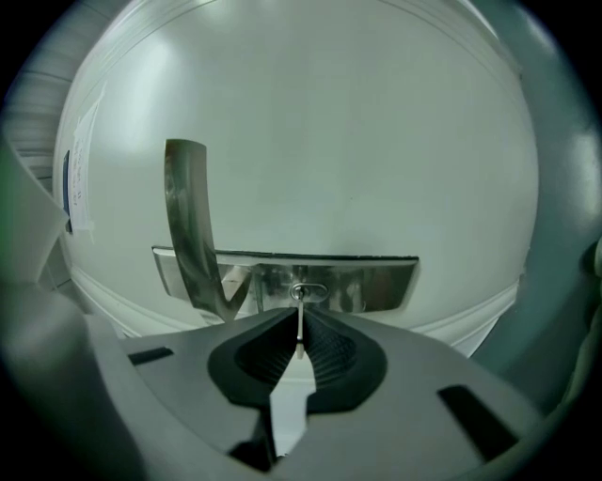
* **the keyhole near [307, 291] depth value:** 14.1 cm.
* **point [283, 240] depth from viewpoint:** 12.9 cm.
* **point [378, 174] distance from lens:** 11.1 cm.
